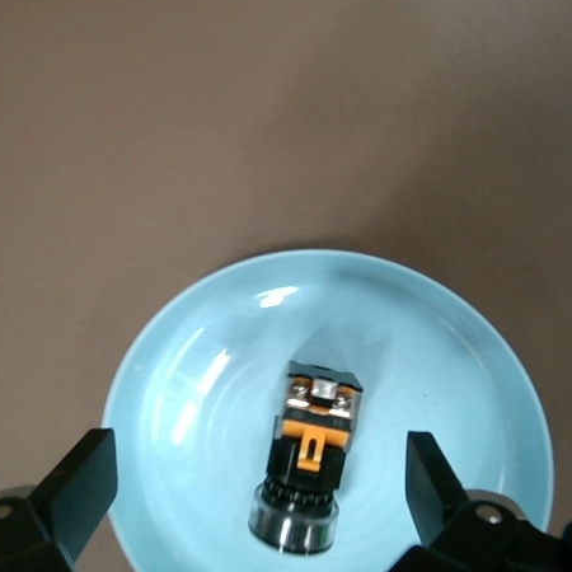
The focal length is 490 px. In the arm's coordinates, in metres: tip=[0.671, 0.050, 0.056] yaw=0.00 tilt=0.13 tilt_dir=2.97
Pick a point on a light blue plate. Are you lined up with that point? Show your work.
Light blue plate: at (193, 401)
Where the gripper would land: (273, 430)
Error right in the image ≈ -0.039 m
Error up in the image ≈ 0.003 m
Image right, in the arm's axes = (cos(yaw), sin(yaw)) = (cos(0.00), sin(0.00)) = (1.000, 0.000)
Image up, in the arm's axes = (-sin(yaw), cos(yaw)) = (0.000, 1.000)
Move = error right × image right + error up × image up = -0.039 × (1.000, 0.000) + 0.003 × (0.000, 1.000) = (-0.039, 0.003) m
Target = tip + move = (0.671, 0.050) + (-0.039, 0.003) = (0.632, 0.053) m
Distance to move = √((-0.039)² + 0.003²) = 0.039 m
Lined up (within 0.02 m)? 0.039 ≥ 0.02, so no
